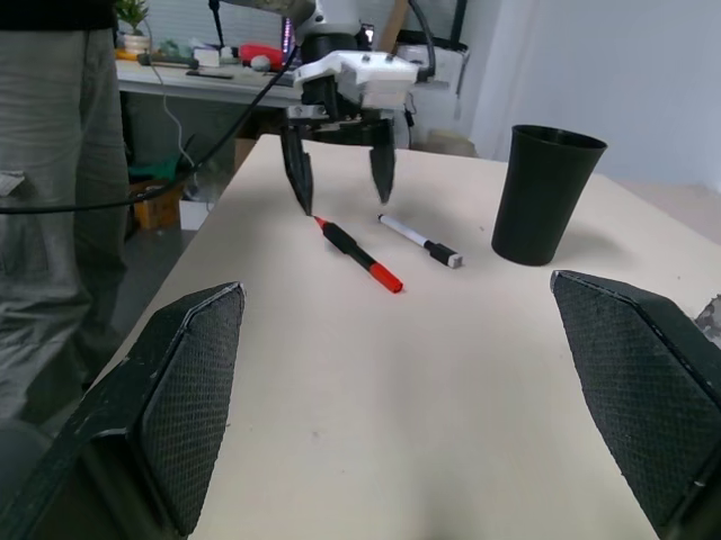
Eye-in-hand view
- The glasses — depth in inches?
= not in frame
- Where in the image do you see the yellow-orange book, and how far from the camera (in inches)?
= yellow-orange book not found
